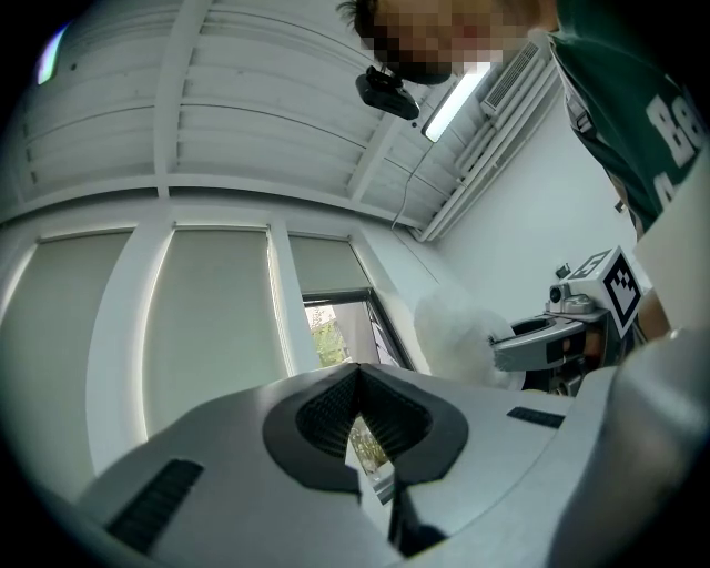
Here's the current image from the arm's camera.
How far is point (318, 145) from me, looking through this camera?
I'd say 116.5 centimeters.

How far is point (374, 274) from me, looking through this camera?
I'd say 145.8 centimeters.

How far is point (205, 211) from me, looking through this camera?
I'd say 93.8 centimeters.

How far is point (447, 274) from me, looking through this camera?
I'd say 193.0 centimeters.

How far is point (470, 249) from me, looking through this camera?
I'd say 196.4 centimeters.

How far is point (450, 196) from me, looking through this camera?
I'd say 190.2 centimeters.

